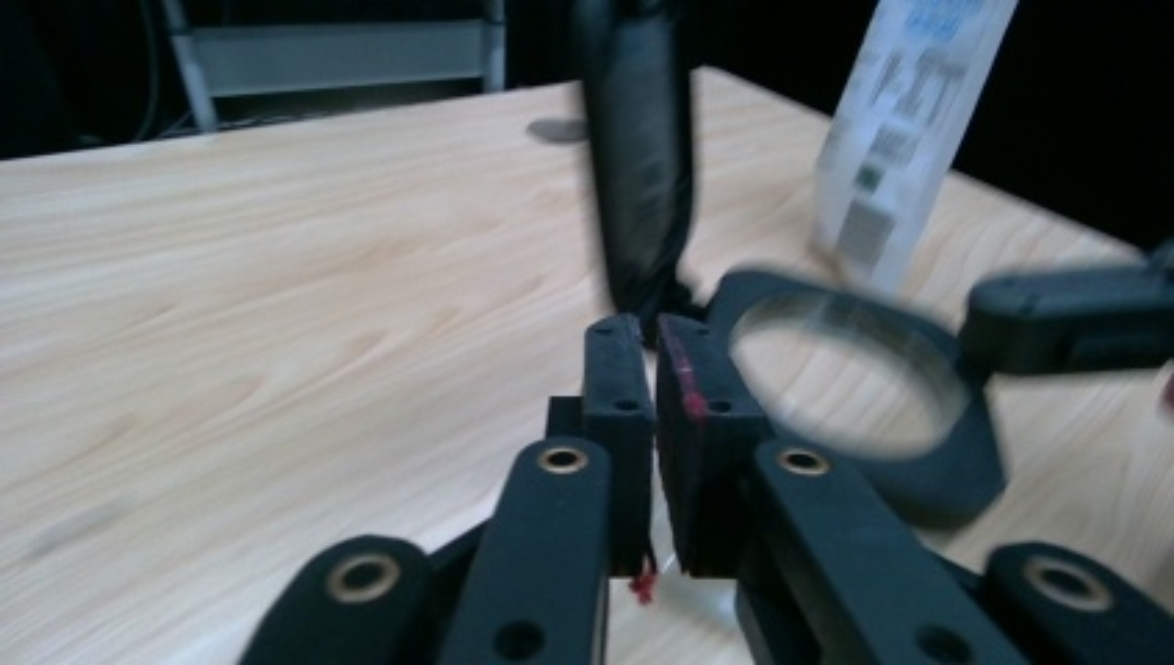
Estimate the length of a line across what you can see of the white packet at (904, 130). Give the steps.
Physical span ≈ 6.3 cm
Edges: (841, 105), (956, 151)
Span in pixels = √((956 − 841)² + (151 − 105)²) = 124 px
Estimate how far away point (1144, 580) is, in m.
0.209
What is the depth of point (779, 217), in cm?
38.8
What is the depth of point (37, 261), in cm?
27.0
